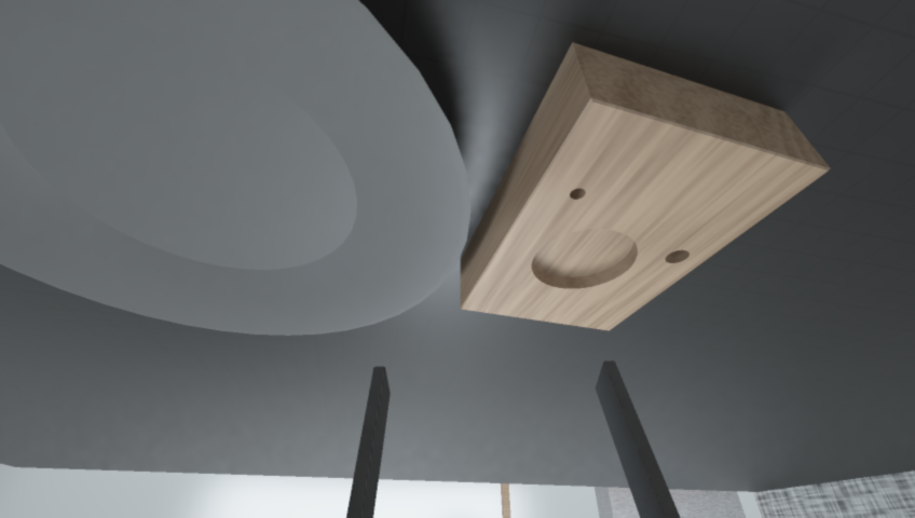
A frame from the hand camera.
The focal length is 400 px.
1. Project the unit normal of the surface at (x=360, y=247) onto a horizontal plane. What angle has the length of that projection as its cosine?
roughly 67°
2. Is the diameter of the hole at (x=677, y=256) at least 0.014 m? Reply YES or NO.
NO
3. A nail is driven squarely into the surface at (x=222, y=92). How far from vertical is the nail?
roughly 0°
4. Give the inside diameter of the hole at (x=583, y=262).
roughly 0.036 m
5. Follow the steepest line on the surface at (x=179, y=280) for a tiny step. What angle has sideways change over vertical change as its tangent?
roughly 68°
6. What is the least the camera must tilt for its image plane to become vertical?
roughly 36°
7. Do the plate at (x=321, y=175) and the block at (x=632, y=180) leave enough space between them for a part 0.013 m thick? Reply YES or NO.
NO
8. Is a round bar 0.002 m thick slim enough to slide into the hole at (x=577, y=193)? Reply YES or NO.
YES
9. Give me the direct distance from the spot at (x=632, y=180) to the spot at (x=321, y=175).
roughly 0.100 m
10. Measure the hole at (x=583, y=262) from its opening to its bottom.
roughly 0.005 m
